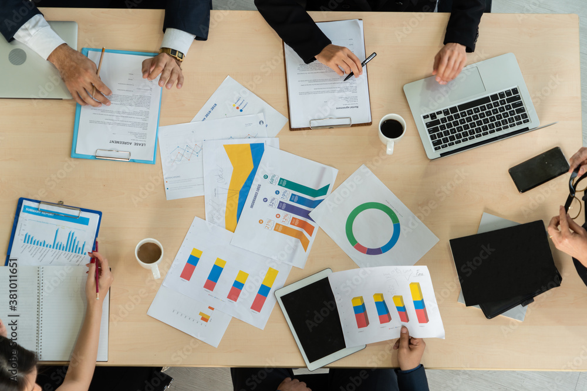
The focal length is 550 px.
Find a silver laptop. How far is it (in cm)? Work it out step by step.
Position in the image: (472, 106)
Edge pixels: (415, 123), (527, 91)
Span in pixels = √((527 - 415)² + (123 - 91)²) = 116 px
Physical span ≈ 33.1 cm
Depth = focal length · physical span / span in pixels = 550 · 33.1 / 116 = 156.9 cm
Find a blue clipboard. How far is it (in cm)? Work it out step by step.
Position in the image: (80, 108)
Edge pixels: (112, 50), (112, 159)
Span in pixels = 159 - 50 = 109 px
Physical span ≈ 31.1 cm
Depth = focal length · physical span / span in pixels = 550 · 31.1 / 109 = 156.9 cm
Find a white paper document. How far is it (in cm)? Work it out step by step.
Position in the image: (226, 275)
Edge pixels: (179, 250), (275, 302)
Span in pixels = √((275 - 179)² + (302 - 250)²) = 109 px
Physical span ≈ 29.9 cm
Depth = focal length · physical span / span in pixels = 550 · 29.9 / 109 = 150.9 cm
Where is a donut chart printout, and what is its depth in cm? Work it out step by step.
Position in the image: (373, 223)
Edge pixels: (329, 195), (422, 256)
Span in pixels = √((422 - 329)² + (256 - 195)²) = 111 px
Physical span ≈ 31.0 cm
Depth = focal length · physical span / span in pixels = 550 · 31.0 / 111 = 153.6 cm
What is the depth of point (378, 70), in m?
1.61
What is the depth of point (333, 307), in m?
1.50
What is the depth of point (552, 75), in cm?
160.0
